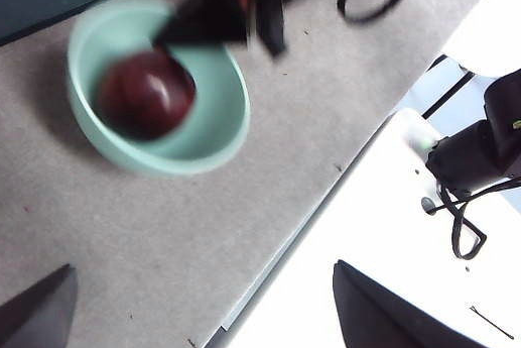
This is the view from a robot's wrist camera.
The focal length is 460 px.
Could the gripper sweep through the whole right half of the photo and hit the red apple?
no
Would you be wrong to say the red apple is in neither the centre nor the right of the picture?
no
